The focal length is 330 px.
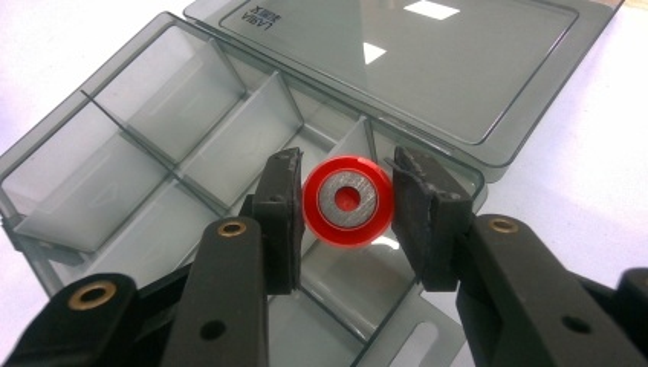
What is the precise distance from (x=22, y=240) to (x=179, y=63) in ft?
0.399

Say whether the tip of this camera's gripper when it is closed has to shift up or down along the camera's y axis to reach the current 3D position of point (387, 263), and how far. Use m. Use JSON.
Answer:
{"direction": "down", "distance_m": 0.028}

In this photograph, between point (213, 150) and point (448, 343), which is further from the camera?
point (213, 150)

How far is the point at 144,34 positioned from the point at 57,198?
0.101 meters

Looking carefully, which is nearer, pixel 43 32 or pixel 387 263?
pixel 387 263

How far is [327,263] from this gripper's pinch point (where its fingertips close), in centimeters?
4.7

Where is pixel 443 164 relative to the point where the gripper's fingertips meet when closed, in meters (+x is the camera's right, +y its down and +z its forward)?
(0.034, -0.013, 0.006)

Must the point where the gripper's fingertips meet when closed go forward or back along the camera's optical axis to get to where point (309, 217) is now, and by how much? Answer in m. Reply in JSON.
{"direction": "back", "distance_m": 0.021}

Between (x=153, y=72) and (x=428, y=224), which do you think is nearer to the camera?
(x=428, y=224)

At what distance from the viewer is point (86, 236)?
16.9cm

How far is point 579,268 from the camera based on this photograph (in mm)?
126

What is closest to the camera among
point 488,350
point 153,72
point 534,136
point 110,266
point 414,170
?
point 488,350

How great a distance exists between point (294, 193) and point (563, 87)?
0.150 metres

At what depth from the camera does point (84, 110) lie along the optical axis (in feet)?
0.591

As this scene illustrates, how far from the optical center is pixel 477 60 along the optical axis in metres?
0.175

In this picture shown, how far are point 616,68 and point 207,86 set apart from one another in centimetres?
20.3

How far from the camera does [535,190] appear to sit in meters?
0.142

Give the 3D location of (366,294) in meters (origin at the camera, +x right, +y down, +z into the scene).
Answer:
(0.018, 0.047, 0.140)

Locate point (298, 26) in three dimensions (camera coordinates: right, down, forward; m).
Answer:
(-0.015, -0.098, 0.208)

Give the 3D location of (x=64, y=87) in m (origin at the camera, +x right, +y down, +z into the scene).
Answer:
(-0.197, -0.073, 0.252)

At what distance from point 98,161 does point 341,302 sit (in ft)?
0.426

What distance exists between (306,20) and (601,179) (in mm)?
180

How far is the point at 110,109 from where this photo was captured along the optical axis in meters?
0.187

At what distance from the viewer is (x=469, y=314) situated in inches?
2.80

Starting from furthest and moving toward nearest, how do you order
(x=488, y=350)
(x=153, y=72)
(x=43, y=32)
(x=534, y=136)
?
(x=43, y=32)
(x=153, y=72)
(x=534, y=136)
(x=488, y=350)

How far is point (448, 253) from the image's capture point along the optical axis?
7.7cm

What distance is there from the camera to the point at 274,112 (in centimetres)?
15.9
